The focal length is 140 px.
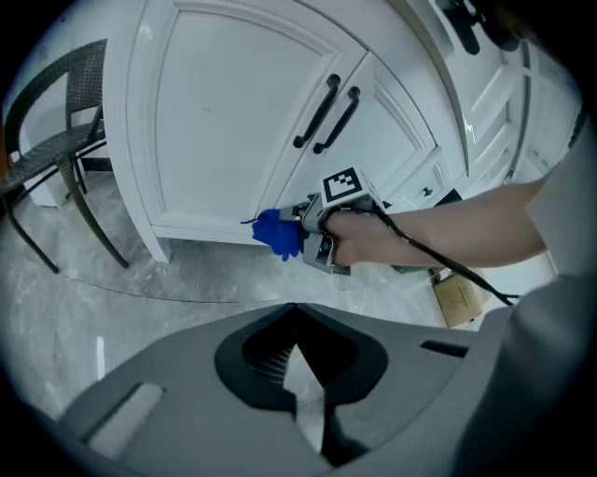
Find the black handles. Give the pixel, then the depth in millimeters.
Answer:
(326, 110), 156 millimeters

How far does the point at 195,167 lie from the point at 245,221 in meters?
0.170

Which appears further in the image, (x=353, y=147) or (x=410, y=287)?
(x=410, y=287)

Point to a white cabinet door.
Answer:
[219, 112]

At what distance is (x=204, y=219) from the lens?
29.7 cm

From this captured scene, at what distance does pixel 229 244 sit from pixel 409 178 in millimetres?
683

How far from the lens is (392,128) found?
0.667 ft

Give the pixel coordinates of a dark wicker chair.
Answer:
(56, 150)

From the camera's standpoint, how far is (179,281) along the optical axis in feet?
1.257

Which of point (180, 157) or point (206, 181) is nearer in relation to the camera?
point (180, 157)

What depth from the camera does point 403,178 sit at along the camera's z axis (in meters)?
0.322

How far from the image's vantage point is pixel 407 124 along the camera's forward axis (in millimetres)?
194

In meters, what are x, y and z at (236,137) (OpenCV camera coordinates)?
(-0.095, -0.152, 0.180)

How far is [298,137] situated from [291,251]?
214mm

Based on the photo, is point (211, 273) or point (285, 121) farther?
point (211, 273)

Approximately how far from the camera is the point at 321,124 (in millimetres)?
189

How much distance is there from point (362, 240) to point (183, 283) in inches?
21.40

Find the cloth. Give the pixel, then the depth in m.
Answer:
[275,231], 0.291 m

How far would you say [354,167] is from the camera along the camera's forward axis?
190mm

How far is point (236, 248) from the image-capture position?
56.2 cm

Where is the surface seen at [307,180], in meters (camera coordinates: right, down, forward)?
(0.019, -0.116, 0.279)
